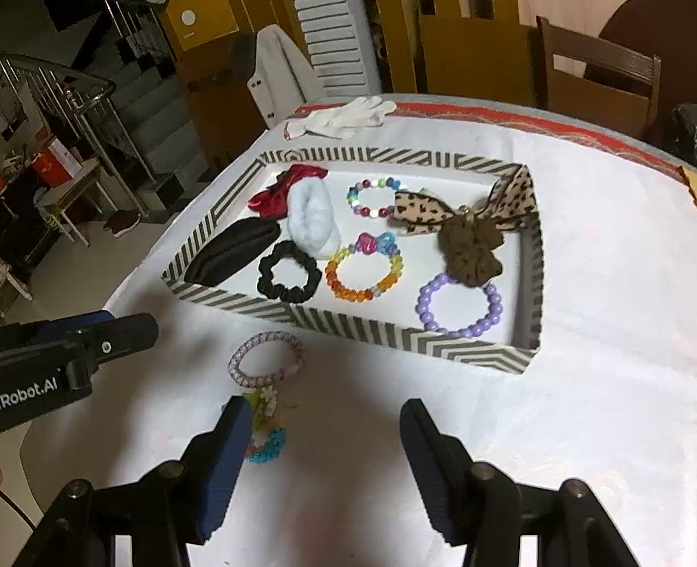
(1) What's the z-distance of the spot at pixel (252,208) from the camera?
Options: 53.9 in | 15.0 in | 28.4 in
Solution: 15.0 in
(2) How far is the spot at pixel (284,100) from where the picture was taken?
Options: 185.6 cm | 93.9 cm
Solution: 93.9 cm
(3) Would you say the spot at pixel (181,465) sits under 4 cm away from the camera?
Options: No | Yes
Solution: No
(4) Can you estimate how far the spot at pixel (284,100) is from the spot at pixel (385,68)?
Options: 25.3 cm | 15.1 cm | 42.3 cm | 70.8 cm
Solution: 42.3 cm
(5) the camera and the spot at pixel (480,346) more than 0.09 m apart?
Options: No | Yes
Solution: Yes
